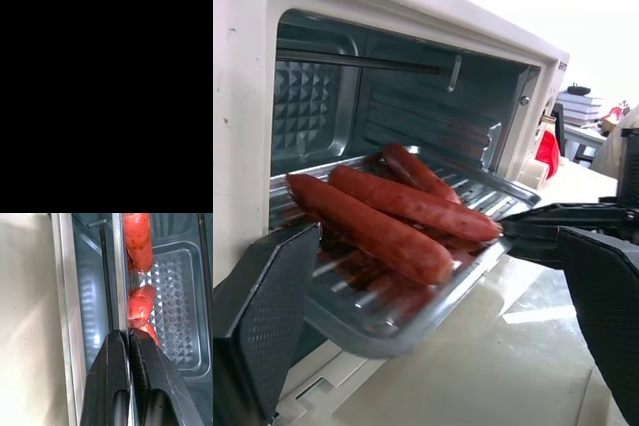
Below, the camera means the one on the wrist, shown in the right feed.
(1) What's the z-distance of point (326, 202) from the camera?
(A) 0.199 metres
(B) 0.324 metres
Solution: A
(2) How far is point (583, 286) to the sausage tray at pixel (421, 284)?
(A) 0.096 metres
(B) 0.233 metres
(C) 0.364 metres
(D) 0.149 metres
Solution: A
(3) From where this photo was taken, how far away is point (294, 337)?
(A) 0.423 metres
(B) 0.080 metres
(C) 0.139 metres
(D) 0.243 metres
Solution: B
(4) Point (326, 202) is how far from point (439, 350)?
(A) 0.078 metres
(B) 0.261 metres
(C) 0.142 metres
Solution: C
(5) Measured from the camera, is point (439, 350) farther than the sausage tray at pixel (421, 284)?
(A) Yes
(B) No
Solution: A
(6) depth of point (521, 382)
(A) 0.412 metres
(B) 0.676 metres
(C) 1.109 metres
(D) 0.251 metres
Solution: D
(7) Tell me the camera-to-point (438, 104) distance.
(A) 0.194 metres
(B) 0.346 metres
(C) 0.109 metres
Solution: B
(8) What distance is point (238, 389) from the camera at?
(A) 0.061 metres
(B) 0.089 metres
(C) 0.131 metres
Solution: A
